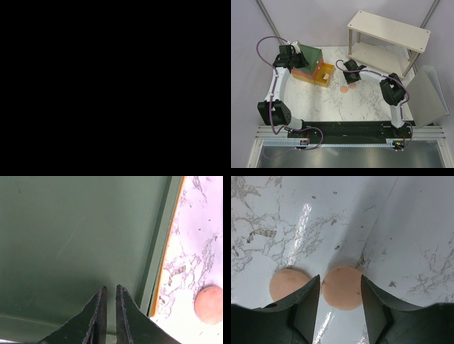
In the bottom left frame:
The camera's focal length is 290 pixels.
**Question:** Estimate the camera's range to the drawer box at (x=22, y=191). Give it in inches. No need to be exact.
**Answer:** 5 in

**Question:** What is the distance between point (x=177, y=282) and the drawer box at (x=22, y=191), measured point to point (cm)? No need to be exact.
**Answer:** 32 cm

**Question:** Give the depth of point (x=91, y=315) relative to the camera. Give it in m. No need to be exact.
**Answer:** 0.11 m

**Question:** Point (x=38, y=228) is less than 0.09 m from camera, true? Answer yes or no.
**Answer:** No

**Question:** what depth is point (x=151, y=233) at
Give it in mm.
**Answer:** 160 mm

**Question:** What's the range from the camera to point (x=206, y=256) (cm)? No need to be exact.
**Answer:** 44 cm

